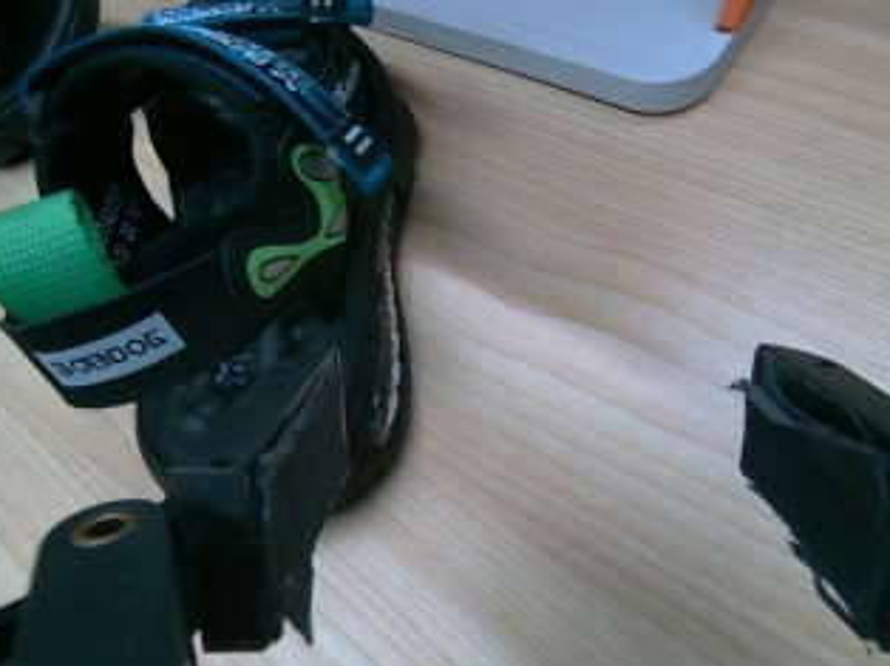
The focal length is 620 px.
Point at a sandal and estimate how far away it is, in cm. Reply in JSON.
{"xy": [211, 313], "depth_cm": 11.8}
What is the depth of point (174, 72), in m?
0.138
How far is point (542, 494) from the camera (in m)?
0.161
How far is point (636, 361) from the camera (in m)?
0.172
